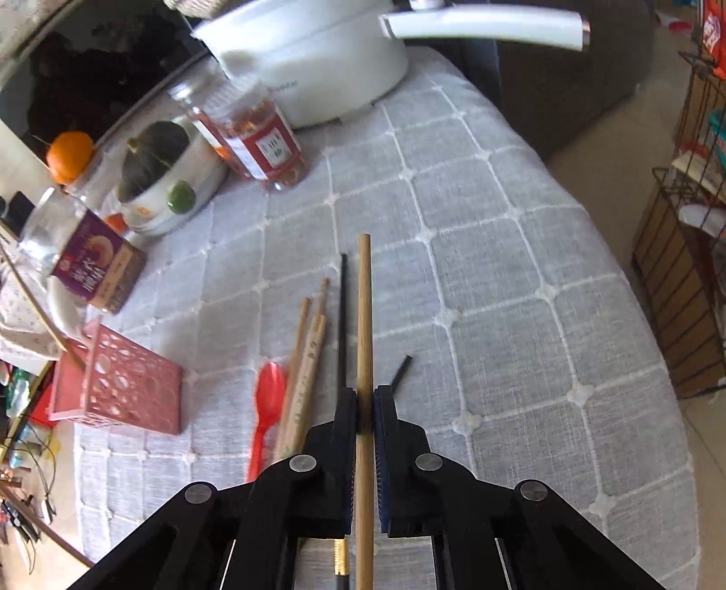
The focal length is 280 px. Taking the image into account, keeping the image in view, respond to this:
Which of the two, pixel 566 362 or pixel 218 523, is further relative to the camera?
pixel 566 362

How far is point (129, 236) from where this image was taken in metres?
0.407

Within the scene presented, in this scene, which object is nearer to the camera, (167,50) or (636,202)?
(167,50)

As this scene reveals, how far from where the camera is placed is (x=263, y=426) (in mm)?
219

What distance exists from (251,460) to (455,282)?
19.1 cm

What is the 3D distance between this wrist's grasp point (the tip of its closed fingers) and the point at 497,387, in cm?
10.0

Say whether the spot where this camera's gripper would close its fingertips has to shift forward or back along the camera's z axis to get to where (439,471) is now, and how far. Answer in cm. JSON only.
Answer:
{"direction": "back", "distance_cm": 5.8}

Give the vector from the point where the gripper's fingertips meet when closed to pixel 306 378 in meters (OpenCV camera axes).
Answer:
(-0.041, 0.013, 0.091)

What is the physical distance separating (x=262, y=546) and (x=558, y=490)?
0.571 ft

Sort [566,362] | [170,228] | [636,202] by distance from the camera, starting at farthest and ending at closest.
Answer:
[636,202], [170,228], [566,362]

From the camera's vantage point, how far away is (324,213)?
0.970 feet

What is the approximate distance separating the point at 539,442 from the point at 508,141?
0.838 feet

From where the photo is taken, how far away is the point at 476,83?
417 mm

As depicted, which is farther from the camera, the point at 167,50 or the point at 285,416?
the point at 167,50

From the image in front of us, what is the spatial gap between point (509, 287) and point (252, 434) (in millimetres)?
211

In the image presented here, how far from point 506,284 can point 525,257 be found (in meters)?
0.027

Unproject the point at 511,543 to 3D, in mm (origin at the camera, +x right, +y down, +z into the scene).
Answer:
(33, 54, 55)

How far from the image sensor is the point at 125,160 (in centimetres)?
31.0

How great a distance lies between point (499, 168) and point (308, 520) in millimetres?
286

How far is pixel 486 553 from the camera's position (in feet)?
0.150

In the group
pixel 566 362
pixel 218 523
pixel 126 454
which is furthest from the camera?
pixel 126 454

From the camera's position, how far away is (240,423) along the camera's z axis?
232mm

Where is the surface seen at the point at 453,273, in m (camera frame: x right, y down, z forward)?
(0.063, -0.022, 0.230)

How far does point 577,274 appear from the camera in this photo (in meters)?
0.197

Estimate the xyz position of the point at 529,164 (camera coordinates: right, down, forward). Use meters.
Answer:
(0.143, -0.122, 0.246)

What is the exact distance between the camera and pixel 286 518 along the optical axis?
0.056m

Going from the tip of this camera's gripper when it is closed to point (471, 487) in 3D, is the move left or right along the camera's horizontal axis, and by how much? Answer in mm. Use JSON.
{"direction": "right", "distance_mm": 23}
